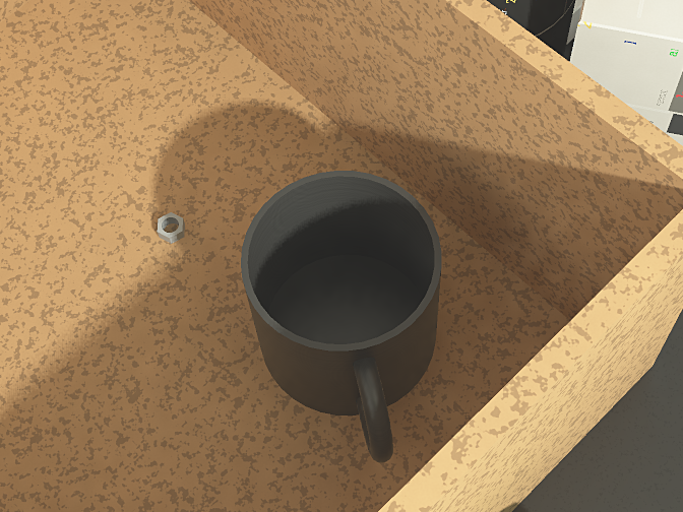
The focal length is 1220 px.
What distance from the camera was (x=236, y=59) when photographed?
66.9 centimetres

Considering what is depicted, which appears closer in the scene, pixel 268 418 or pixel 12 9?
pixel 268 418

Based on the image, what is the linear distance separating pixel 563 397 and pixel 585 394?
0.042 m

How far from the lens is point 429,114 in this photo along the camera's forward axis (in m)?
0.554

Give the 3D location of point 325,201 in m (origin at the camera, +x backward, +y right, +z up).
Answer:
(-0.558, -0.007, 0.025)

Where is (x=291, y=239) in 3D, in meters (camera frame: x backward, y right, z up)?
(-0.574, -0.024, 0.008)

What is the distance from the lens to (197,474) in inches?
22.30

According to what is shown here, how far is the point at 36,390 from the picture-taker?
1.929 feet

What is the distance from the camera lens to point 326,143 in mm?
643

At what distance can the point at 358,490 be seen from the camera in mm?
560

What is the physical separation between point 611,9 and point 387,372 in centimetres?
17.9

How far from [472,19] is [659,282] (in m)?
0.124

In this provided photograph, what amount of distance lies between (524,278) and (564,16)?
0.127 meters

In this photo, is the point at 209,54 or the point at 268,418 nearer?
the point at 268,418

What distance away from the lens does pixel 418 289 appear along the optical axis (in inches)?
23.50

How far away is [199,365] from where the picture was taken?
1.937ft

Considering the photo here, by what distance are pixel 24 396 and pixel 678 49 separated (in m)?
0.338

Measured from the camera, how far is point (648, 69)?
1.650 feet

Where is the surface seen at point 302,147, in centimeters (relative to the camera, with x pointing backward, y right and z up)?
(-64.2, -2.1, 5.7)

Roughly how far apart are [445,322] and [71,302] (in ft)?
0.611
